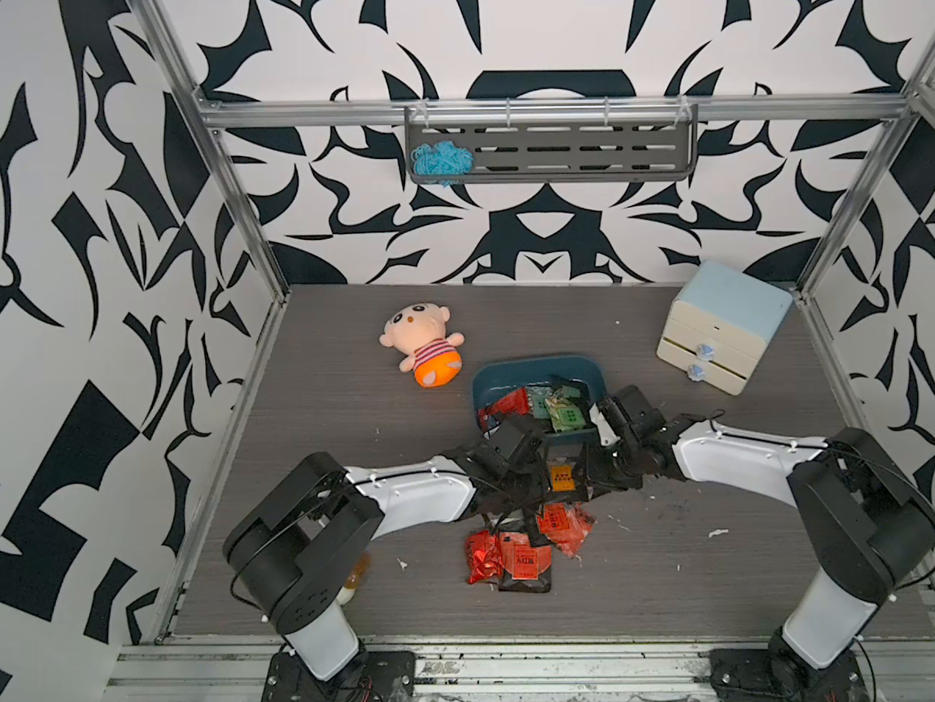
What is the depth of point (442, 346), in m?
1.04
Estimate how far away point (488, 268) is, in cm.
123.2
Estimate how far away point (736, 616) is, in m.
0.81
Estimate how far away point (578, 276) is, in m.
1.25
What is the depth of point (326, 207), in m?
1.11
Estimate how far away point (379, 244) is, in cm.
117.8
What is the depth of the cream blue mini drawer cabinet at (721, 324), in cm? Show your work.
Edge pixels: (693, 374), (749, 273)
True size ~ 20.7 cm
Size in the image = sqrt((749 - 693)**2 + (374 - 273)**2) = 115 px
Focal length ~ 560 px
Distance = focal length * true size / size in the image = 560 * 20.7 / 115 = 100.8 cm
